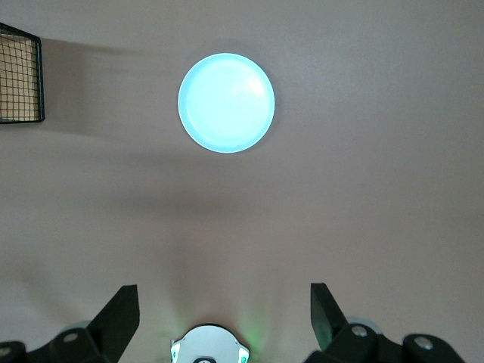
breadth of the plate near (225, 96) (inches) ... 7
